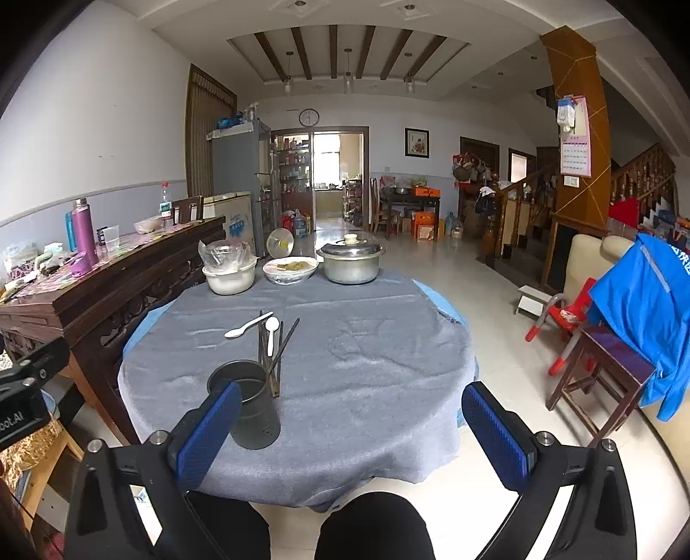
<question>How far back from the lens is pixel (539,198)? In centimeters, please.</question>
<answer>Around 267 centimeters</answer>
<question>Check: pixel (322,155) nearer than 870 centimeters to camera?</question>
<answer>Yes</answer>
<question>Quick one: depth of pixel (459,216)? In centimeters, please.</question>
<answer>Around 477 centimeters</answer>
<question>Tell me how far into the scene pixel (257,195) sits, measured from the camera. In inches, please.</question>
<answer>Around 114 inches</answer>
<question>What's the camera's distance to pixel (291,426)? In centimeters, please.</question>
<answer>Around 35 centimeters</answer>
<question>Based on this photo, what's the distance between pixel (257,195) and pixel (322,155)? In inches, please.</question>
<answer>Around 93 inches</answer>
